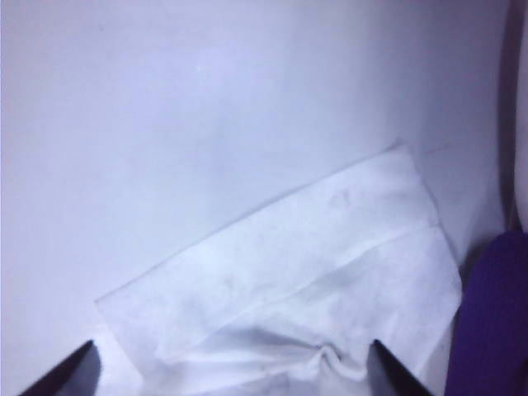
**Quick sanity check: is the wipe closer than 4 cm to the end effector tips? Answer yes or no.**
no

